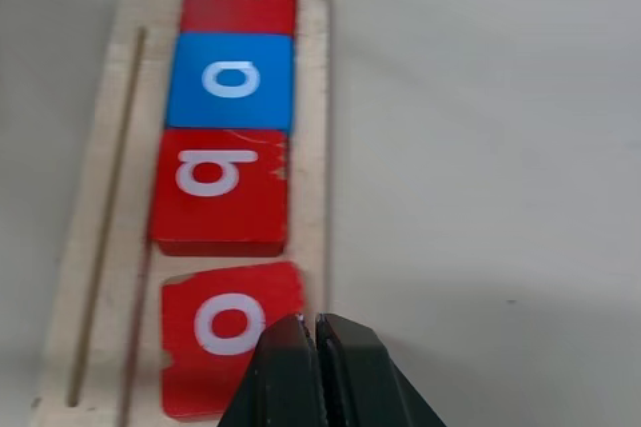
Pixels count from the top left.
Locate any letter blocks with one point. Don't guess: give 'none' if it isn't shown. column 219, row 188
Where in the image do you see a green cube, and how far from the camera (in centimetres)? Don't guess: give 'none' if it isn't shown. none
Let me know the depth of the wooden tray seen at column 94, row 398. Don't guess: give 'none' if it isn't shown. Roughly 11.2 centimeters.
